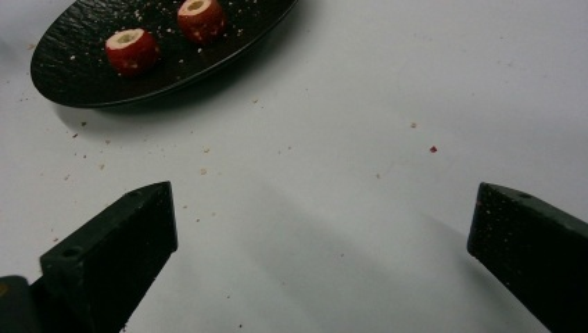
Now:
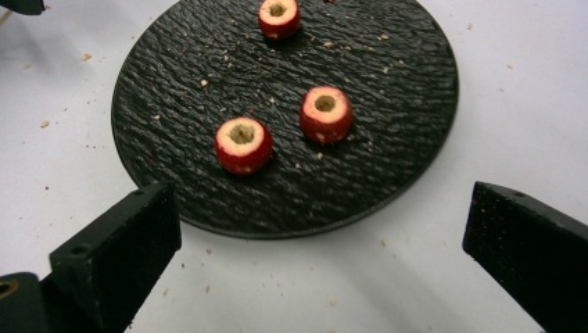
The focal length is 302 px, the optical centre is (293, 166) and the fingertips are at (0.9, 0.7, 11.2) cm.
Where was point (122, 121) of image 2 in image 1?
[40, 62]
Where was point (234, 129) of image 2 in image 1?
[121, 36]
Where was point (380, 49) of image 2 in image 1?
out of view
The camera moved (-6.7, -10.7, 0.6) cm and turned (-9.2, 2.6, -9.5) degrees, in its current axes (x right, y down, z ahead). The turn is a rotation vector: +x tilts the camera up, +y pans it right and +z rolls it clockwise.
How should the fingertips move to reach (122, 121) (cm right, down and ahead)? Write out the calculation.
In image 1: (40, 62)
Lens distortion: small
With the camera's turn undone = (40, 62) rotated by (9.2, -2.6, 9.5) degrees = (20, -50)
Disparity in y = -50 - 121 = -171 px
Pixels from centre = -50 - 166 = -216 px
Depth = (focal length * move down - pixels from centre * move ahead) / disparity = (302 * (-10.7) - (-216) * 0.6) / (-171) = (-3231.4 - (-129.6)) / (-171) = -3101.8 / (-171) = 18.1 cm
Right of the camera = (x - centre x) * depth / focal length = (122 - 293) * 18.1 / 302 = -10.2 cm
Down from the camera = (y - centre y) * depth / focal length = (121 - 166) * 18.1 / 302 = -2.7 cm
Offset = (right, down, depth) - fingertips = (-10.2, -2.7, 18.1) - (0.9, 0.7, 11.2) = (-11.1, -3.4, 6.9) cm
Would closing now pinch that exact spot? no
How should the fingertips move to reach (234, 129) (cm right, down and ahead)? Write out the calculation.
In image 1: (121, 36)
Lens distortion: small
With the camera's turn undone = (121, 36) rotated by (9.2, -2.6, 9.5) degrees = (116, -63)
Disparity in y = -63 - 129 = -192 px
Pixels from centre = -63 - 166 = -229 px
Depth = (focal length * move down - pixels from centre * move ahead) / disparity = (302 * (-10.7) - (-229) * 0.6) / (-192) = (-3231.4 - (-137.4)) / (-192) = -3094 / (-192) = 16.1 cm
Right of the camera = (x - centre x) * depth / focal length = (234 - 293) * 16.1 / 302 = -3.1 cm
Down from the camera = (y - centre y) * depth / focal length = (129 - 166) * 16.1 / 302 = -2.0 cm
Offset = (right, down, depth) - fingertips = (-3.1, -2.0, 16.1) - (0.9, 0.7, 11.2) = (-4.0, -2.7, 4.9) cm
Would closing now pinch that exact spot? no
